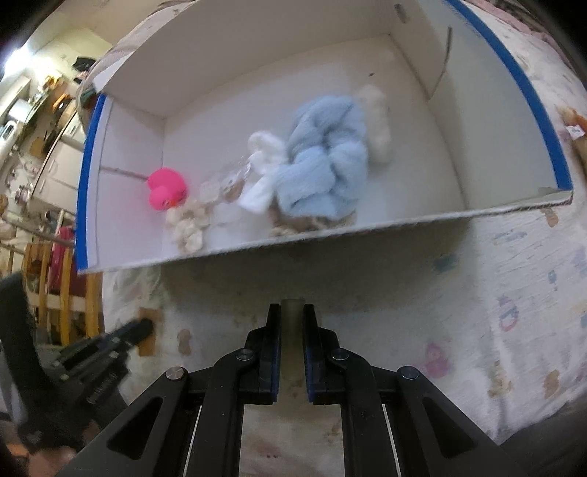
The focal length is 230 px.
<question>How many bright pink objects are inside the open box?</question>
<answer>There is one bright pink object in the box.</answer>
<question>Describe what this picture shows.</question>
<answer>A black robot gripper reaches over a pale patterned cloth in front of an open white box with blue edges that holds a few small soft-looking items, with another black robot arm at the left.</answer>
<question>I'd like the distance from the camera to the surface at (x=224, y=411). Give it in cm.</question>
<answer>~5.1 cm</answer>
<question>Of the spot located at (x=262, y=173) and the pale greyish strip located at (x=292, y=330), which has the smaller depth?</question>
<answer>The pale greyish strip</answer>
